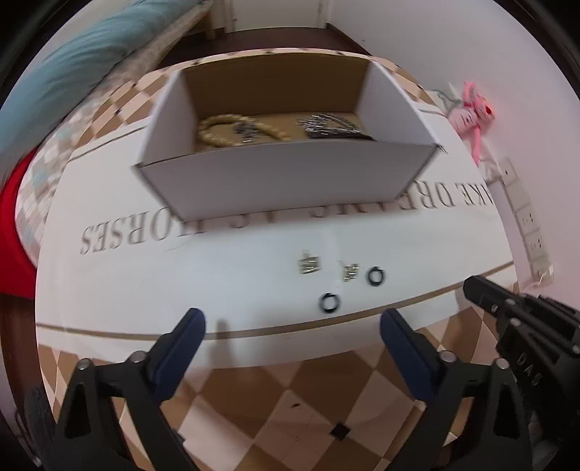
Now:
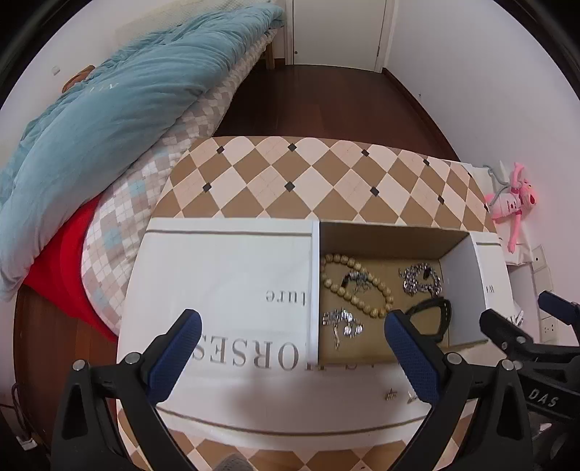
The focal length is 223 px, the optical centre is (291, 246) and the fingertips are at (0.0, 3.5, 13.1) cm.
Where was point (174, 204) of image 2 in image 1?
[90, 134]
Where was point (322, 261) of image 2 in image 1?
[205, 122]
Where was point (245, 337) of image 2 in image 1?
[124, 215]
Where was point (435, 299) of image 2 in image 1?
[348, 134]
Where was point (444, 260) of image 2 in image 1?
[360, 109]
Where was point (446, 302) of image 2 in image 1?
[364, 137]
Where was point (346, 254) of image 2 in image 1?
[231, 113]
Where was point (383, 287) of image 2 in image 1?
[276, 131]
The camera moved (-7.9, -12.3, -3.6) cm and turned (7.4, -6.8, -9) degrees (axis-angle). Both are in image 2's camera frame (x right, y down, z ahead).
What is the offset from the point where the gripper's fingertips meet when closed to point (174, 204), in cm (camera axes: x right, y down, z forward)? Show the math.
Same point in image 1: (90, 134)
Lens distortion: too large to triangulate
Depth ≈ 29.0 cm
Right of the camera ≈ -17.2 cm
Down from the camera ≈ -6.1 cm
From the fingertips = (right, down, depth) - fingertips = (-17.2, -6.1, 29.0) - (0.0, 3.5, 13.1) = (-17.2, -9.6, 15.9) cm
Would closing now pinch that exact spot? no
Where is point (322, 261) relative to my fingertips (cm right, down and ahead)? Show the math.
Same point in image 1: (205, 122)
Lens distortion: too large to triangulate
Depth ≈ 24.3 cm
Right of the camera = (x - centre x) * depth / focal length = (322 - 291) * 24.3 / 223 = 3.4 cm
Down from the camera = (y - centre y) * depth / focal length = (261 - 246) * 24.3 / 223 = 1.6 cm
From the fingertips = (right, down, depth) - fingertips = (3.4, 1.6, 24.3) - (0.0, 3.5, 13.1) = (3.4, -1.9, 11.2) cm
Would closing now pinch that exact spot? no
